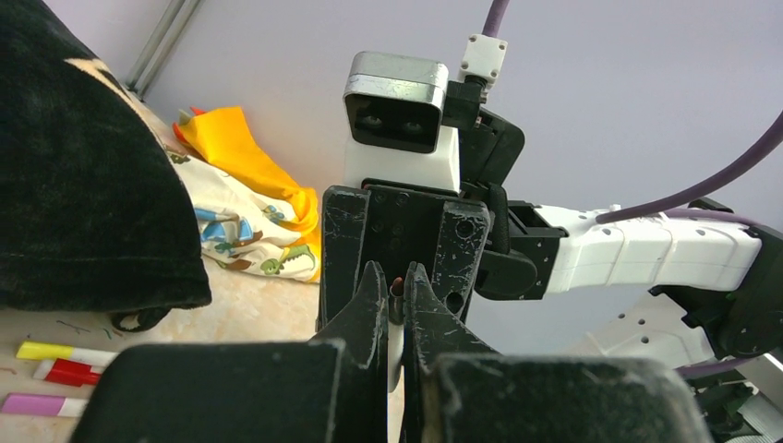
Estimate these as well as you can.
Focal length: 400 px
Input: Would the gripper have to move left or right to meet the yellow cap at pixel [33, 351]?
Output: left
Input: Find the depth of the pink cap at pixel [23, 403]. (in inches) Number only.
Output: 10.3
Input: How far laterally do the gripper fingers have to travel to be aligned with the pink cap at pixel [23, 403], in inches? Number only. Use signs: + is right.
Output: -9.7
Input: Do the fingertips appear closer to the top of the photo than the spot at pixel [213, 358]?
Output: yep
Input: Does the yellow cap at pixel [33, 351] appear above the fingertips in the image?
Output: nope
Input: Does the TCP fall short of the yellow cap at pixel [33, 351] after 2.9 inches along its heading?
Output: nope
